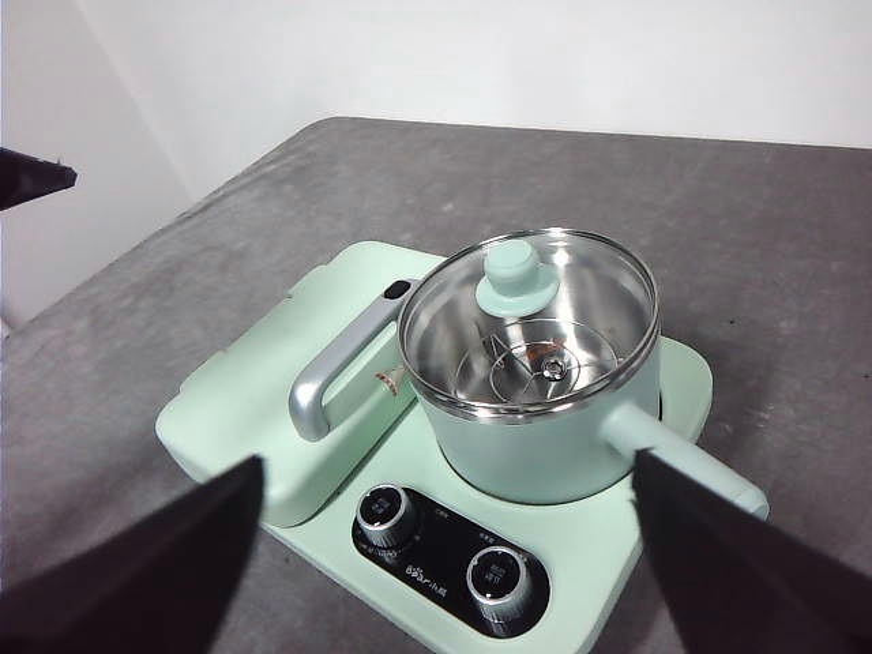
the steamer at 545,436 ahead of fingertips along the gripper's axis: 176 millimetres
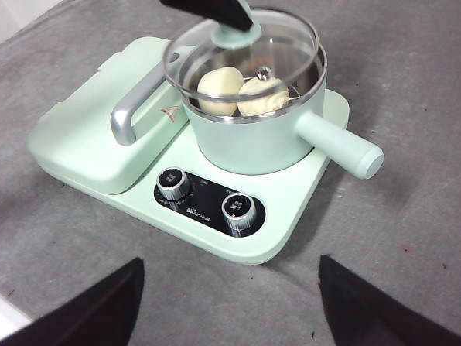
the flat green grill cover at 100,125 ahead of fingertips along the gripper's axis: 316 millimetres
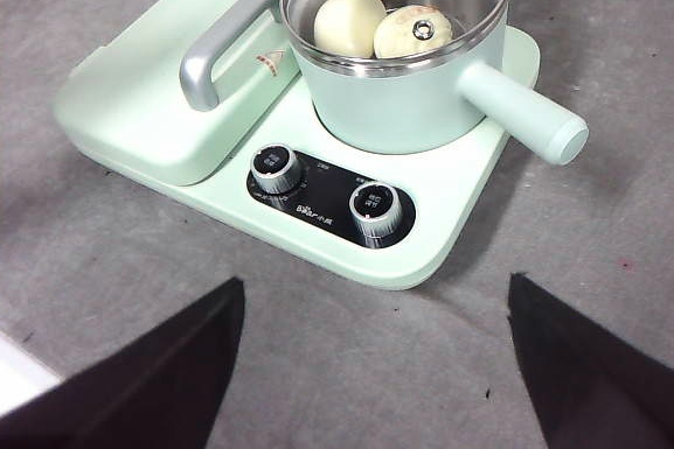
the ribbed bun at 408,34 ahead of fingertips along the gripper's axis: 249 millimetres
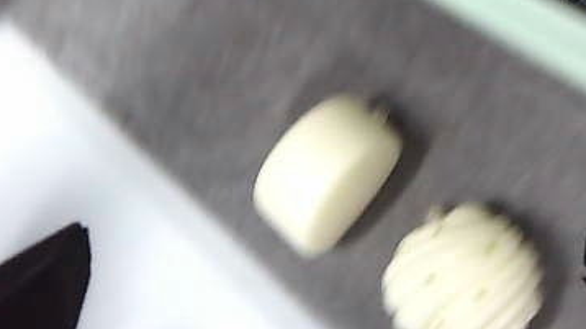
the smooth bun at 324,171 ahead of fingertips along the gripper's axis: 152 millimetres
